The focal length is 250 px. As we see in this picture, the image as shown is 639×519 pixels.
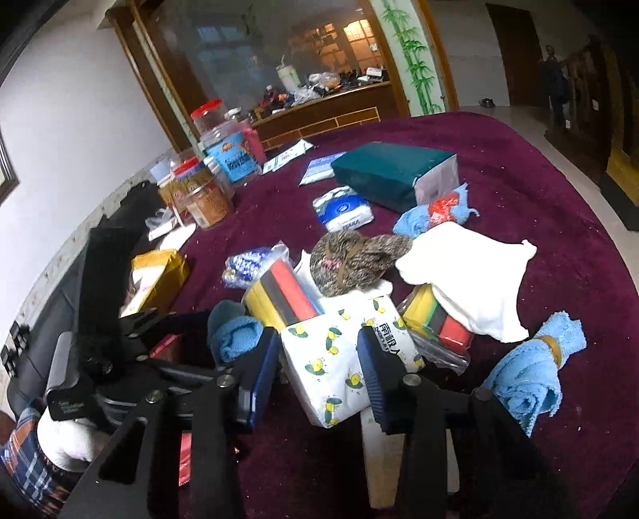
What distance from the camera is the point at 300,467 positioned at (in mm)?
116

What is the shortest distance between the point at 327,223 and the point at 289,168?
12.43 inches

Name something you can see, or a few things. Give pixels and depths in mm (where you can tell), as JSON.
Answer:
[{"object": "lemon-print tissue pack", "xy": [340, 359], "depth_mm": 117}, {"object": "rolled blue towel", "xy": [531, 371]}, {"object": "white cloth", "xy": [471, 276], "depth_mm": 129}, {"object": "dark red tablecloth", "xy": [539, 168]}]

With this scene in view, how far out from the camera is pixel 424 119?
47.1cm

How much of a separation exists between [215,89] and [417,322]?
69.91 inches

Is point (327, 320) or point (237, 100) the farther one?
point (237, 100)

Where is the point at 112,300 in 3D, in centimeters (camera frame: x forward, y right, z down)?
(8.3, -9.5, 1.5)

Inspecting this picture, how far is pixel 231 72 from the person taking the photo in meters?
1.097

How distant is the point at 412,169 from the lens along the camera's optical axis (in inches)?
8.71

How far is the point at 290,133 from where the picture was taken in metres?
1.112

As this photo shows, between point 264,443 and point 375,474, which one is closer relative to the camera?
point 375,474

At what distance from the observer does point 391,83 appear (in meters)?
0.840

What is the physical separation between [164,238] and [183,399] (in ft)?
1.852

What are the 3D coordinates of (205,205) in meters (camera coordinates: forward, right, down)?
(0.404, -0.208, -0.114)

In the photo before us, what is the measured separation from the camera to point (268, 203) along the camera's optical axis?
0.411 meters

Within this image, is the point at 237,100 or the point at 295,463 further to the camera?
the point at 237,100

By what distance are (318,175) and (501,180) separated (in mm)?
293

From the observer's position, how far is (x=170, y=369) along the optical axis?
115mm
